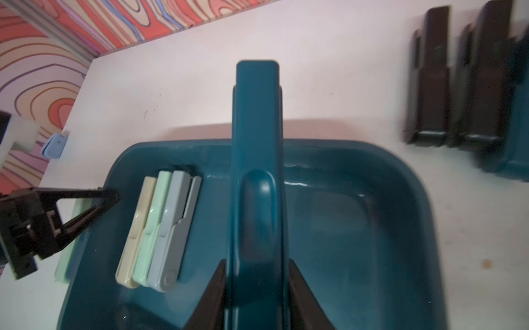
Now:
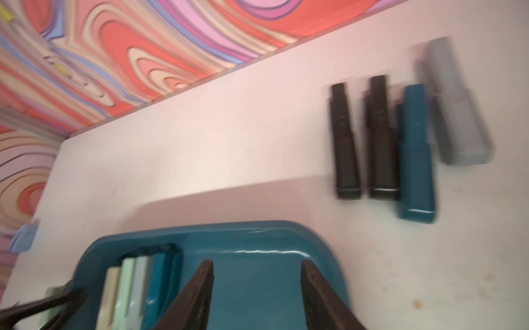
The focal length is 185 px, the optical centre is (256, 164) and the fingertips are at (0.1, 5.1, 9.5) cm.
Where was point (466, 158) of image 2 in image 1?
out of view
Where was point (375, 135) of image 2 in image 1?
[480, 73]
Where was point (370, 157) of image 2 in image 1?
[467, 99]
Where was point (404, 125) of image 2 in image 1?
[525, 65]
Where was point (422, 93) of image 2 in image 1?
out of view
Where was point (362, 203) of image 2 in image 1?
[439, 151]
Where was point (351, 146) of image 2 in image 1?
[444, 84]
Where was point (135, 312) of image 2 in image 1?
[168, 220]
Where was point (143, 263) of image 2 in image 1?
[179, 176]
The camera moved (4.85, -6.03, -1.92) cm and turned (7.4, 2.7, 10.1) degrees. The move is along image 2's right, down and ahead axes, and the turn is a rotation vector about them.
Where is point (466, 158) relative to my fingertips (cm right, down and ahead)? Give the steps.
Match in image 1: out of view, so can't triangulate
Depth ≈ 17.9 cm
Right of the camera = (x − centre x) × depth / focal length = (466 − 256) × 17.9 / 185 = 20.3 cm
Down from the camera = (y − centre y) × depth / focal length = (158 − 164) × 17.9 / 185 = -0.6 cm
From the fingertips = (right, down, depth) − fingertips = (20.3, -0.6, 17.9) − (0.1, 5.1, 9.5) = (20.2, -5.7, 8.4) cm
If I closed now, would that point be between the fingertips? no
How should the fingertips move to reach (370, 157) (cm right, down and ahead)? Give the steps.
Match in image 1: (467, 99)
Lens distortion: small
Corrected for the turn = (467, 99) rotated by (-7.4, -2.7, -10.1) degrees = (428, 96)
Parallax in y = 96 − 157 = -61 px
Pixels from centre = 96 − 164 = -68 px
Depth = (focal length × move down − pixels from centre × move ahead) / parallax = (185 × (-6.03) − (-68) × (-1.92)) / (-61) = (-1115.55 − 130.56) / (-61) = -1246.11 / (-61) = 20.4 cm
Right of the camera = (x − centre x) × depth / focal length = (370 − 256) × 20.4 / 185 = 12.6 cm
Down from the camera = (y − centre y) × depth / focal length = (157 − 164) × 20.4 / 185 = -0.8 cm
From the fingertips = (right, down, depth) − fingertips = (12.6, -0.8, 20.4) − (0.1, 5.1, 9.5) = (12.5, -5.9, 10.9) cm
If I closed now, would that point be between the fingertips? no
